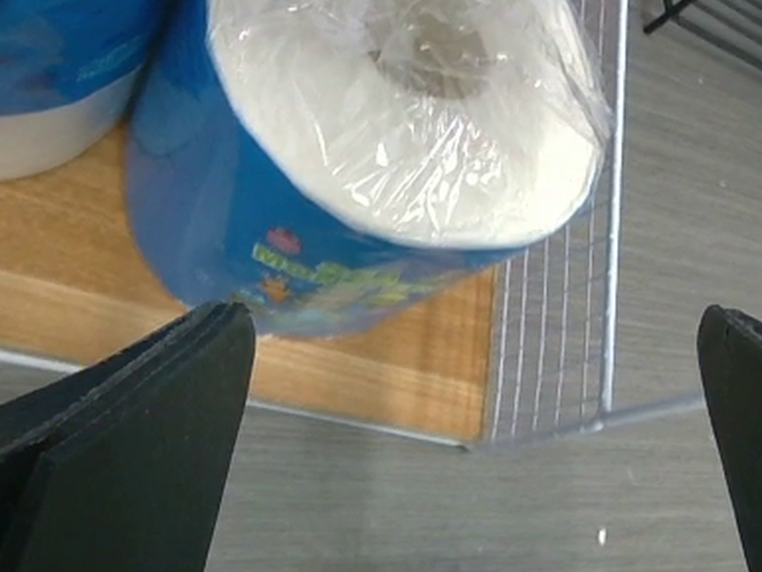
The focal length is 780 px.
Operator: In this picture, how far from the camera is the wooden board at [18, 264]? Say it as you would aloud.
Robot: two hundred eighteen millimetres
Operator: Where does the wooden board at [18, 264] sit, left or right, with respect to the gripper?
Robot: left
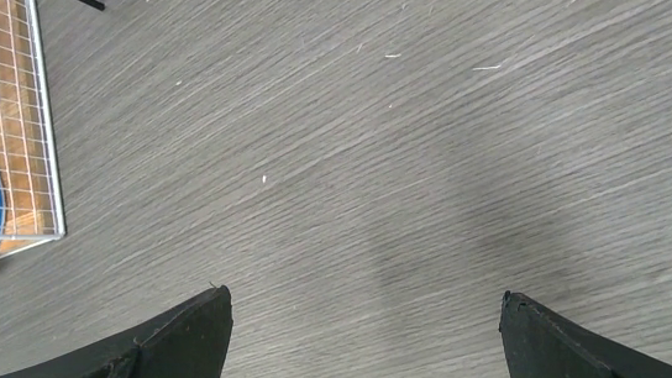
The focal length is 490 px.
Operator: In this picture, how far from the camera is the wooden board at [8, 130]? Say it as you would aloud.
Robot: three hundred fifty-four millimetres
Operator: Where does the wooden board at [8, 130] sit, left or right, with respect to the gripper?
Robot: left
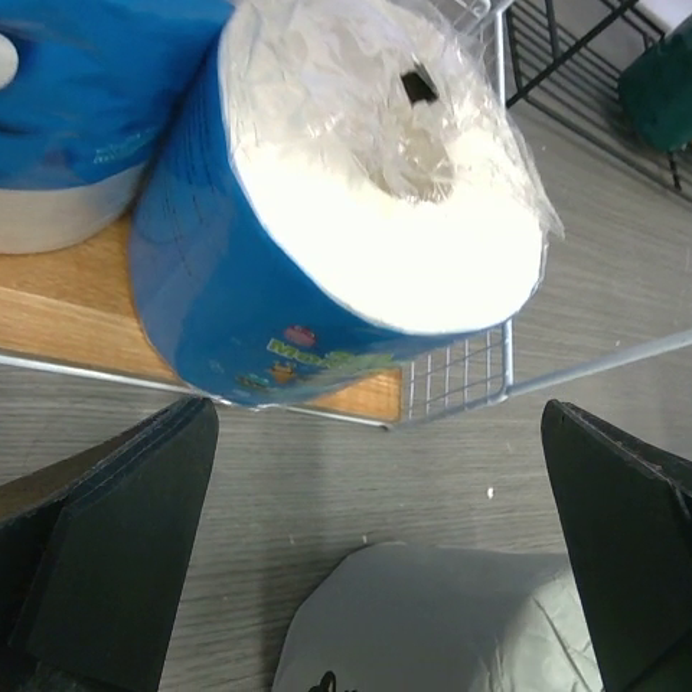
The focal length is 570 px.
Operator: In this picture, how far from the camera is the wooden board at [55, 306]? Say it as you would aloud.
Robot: one hundred ninety-two millimetres
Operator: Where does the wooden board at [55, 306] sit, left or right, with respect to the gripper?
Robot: left
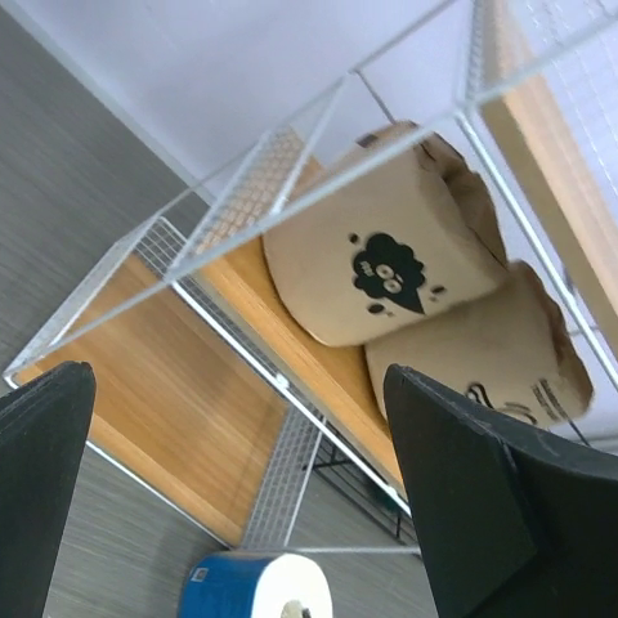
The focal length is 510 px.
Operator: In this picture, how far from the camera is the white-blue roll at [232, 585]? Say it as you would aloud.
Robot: four hundred forty-two millimetres
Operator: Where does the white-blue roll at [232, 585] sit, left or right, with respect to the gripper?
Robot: left
